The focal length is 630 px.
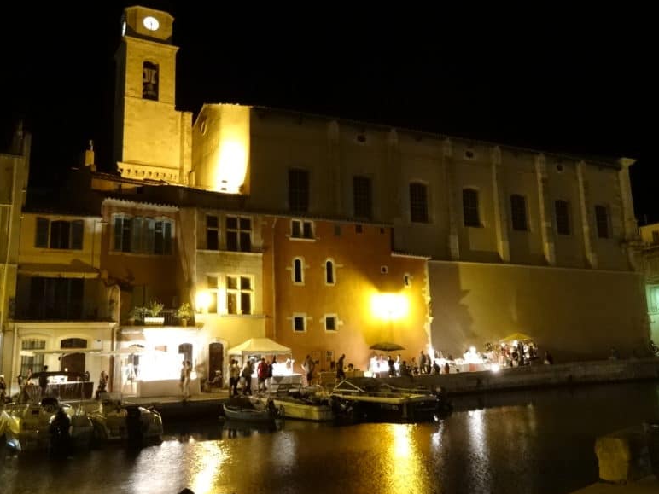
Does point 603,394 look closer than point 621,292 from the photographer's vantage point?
Yes

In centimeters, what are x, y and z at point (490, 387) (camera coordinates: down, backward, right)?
(752, -3377, 860)

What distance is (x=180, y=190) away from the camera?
30390mm

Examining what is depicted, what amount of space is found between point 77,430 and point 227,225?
13.7m

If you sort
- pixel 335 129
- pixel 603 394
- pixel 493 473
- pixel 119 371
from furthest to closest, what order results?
pixel 335 129, pixel 603 394, pixel 119 371, pixel 493 473

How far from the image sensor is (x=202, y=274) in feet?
95.6

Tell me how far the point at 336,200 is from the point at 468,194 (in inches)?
426

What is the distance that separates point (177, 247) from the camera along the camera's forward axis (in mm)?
29834

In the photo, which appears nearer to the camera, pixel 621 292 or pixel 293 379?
pixel 293 379

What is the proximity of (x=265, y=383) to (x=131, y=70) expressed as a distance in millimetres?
23005

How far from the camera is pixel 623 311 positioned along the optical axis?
1869 inches

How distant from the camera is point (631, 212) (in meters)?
50.6

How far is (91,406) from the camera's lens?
20.9 metres

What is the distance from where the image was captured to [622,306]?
4757 centimetres

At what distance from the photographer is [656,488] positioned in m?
8.72

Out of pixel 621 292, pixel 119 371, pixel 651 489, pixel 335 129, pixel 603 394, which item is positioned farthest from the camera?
pixel 621 292

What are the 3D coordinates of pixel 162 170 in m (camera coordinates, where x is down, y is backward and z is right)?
(-4.97, -40.24, -10.79)

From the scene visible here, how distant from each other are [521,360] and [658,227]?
1167 inches

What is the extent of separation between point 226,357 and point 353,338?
7.12m

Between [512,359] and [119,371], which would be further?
[512,359]

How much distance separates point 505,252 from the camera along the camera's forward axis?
142 ft

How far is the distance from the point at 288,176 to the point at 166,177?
8.74 metres

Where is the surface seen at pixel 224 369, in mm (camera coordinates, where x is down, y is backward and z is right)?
(5677, -29319, -4915)
